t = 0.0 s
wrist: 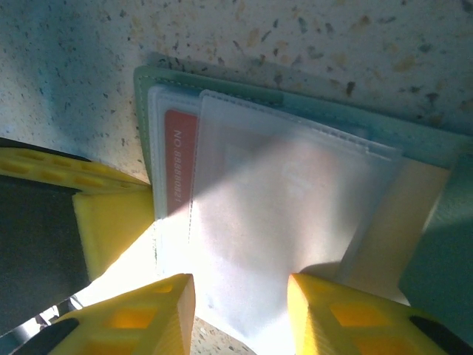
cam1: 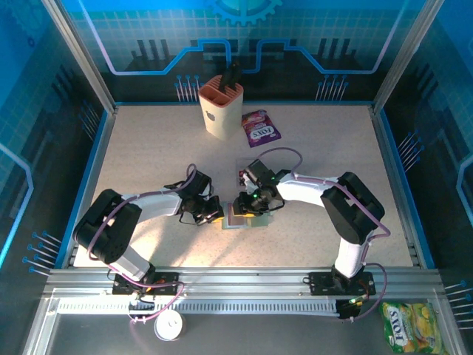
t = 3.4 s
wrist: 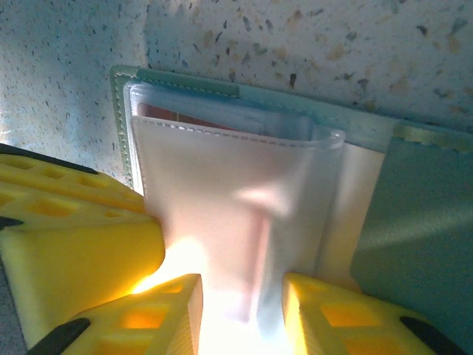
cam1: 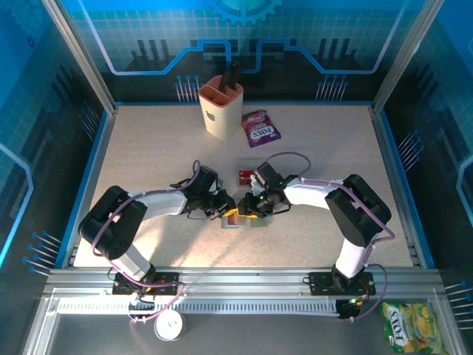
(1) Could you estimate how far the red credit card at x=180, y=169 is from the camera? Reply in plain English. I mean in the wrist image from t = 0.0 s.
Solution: Roughly 10.1 cm.
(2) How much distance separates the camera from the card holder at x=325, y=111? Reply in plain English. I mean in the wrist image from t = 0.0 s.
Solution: Its depth is about 7.5 cm.
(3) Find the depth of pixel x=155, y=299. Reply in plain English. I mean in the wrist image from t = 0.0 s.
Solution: The depth is 7.2 cm.
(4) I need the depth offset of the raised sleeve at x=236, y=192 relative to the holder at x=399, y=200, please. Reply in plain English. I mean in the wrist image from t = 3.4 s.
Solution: That's about 2.0 cm.
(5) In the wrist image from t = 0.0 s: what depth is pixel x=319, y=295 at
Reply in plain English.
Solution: 7.3 cm, roughly.
